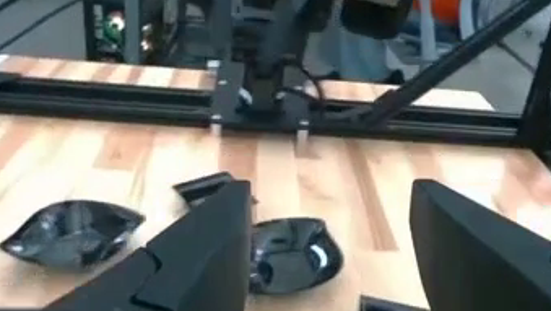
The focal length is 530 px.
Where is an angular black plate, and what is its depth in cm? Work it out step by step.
Pixel: (75, 233)
Edges: (12, 235), (129, 235)
Size in the image = 129 − 12 = 117 px
True size ≈ 9.1 cm
Depth = focal length × true size / size in the image = 530 × 9.1 / 117 = 41.2 cm
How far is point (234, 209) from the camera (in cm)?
9.0
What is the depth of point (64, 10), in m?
3.48
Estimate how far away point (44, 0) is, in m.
3.66
